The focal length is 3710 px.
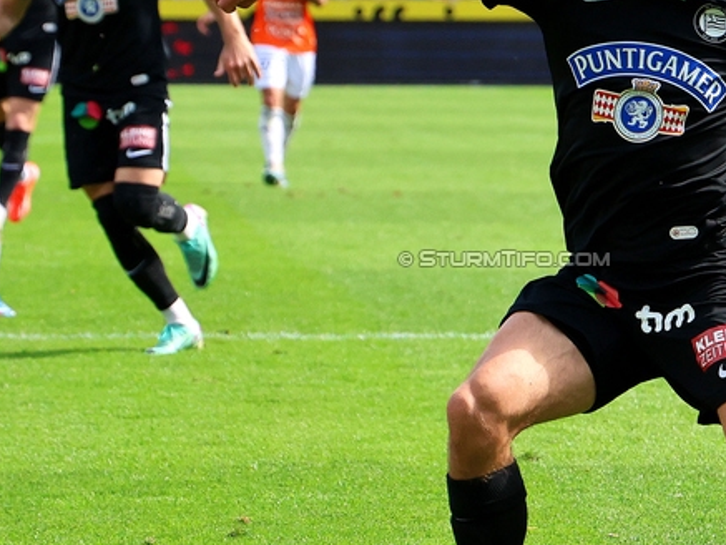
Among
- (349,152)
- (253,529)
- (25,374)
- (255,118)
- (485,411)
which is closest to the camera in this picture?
(485,411)

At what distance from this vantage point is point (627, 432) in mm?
14185

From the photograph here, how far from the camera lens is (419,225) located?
2702 centimetres

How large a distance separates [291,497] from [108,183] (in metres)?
5.95

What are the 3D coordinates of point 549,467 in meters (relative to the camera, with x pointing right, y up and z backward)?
(0.65, -0.69, -13.03)

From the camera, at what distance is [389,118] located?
159ft

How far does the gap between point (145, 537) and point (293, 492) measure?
3.88ft

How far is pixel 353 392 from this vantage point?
15625 mm

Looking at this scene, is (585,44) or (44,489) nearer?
(585,44)

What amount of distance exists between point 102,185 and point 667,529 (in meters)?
6.99

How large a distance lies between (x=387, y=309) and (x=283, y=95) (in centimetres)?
1406

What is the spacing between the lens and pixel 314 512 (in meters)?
11.7

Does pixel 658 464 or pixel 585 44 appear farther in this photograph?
pixel 658 464

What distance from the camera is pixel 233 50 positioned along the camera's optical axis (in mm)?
15326

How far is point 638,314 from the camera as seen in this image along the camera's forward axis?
916 cm

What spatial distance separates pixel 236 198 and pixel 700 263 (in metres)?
21.6

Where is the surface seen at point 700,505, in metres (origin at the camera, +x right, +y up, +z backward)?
(1.08, -0.75, -11.89)

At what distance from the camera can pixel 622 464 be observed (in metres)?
13.1

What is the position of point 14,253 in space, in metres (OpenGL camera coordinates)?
(-2.32, 0.13, -24.81)

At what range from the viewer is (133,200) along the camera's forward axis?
17.5 meters

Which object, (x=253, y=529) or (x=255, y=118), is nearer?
(x=253, y=529)

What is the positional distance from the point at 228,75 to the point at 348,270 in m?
7.88

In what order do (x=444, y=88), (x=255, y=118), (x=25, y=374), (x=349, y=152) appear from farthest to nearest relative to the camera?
(x=444, y=88)
(x=255, y=118)
(x=349, y=152)
(x=25, y=374)
